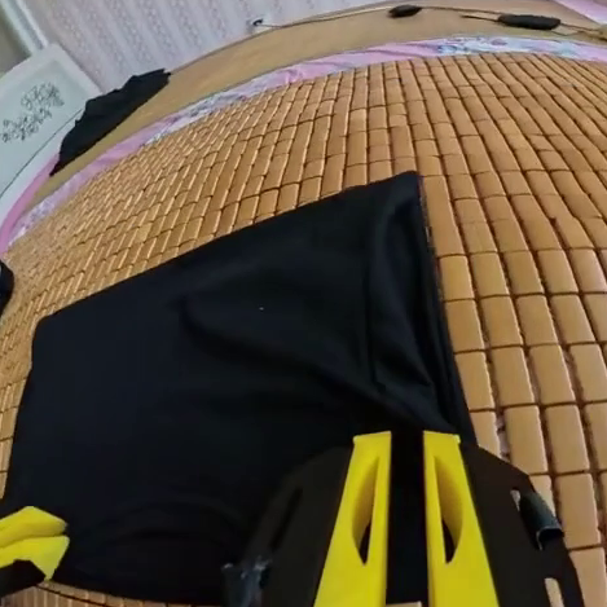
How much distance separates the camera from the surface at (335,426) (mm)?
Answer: 190 mm.
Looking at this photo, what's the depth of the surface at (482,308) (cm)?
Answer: 20.8 cm.
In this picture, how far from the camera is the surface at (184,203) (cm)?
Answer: 47.0 cm.
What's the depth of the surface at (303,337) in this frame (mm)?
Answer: 237 mm.
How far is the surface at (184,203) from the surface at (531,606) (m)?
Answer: 0.505 m.
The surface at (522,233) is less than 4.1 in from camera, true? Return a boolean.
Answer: False
